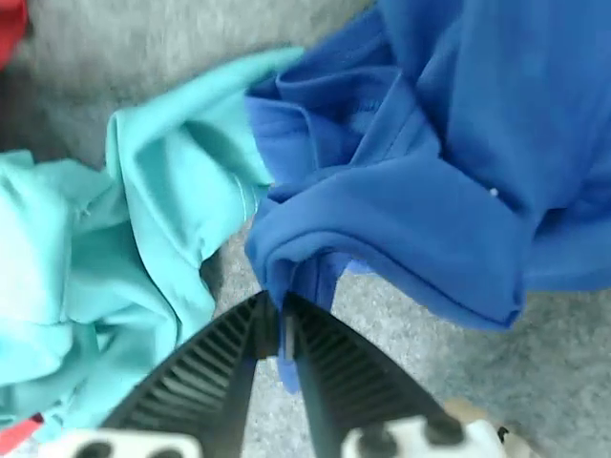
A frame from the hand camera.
lens-to-teal shirt at (144,219) distance (m)	0.179
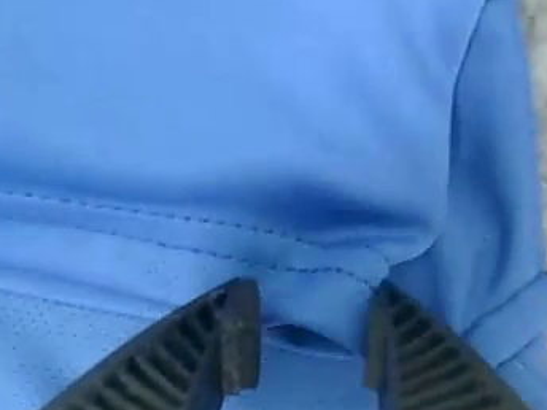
lens-to-blue shirt at (150,73) distance (m)	0.122
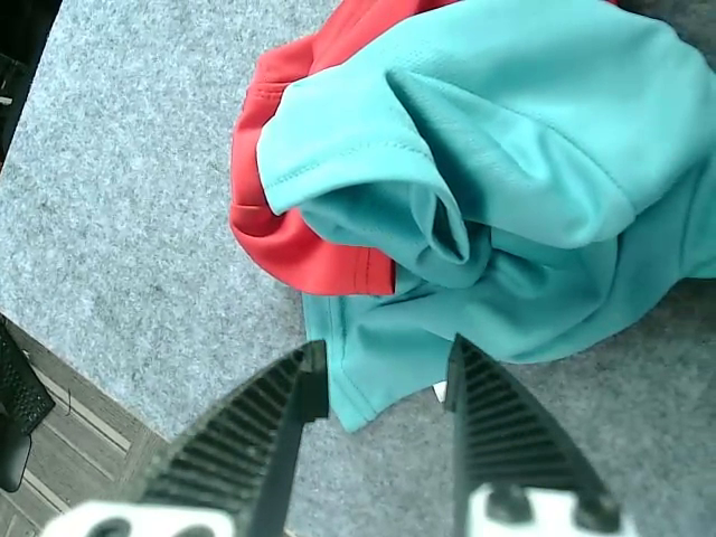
lens-to-point (121,380) distance (m)	0.316
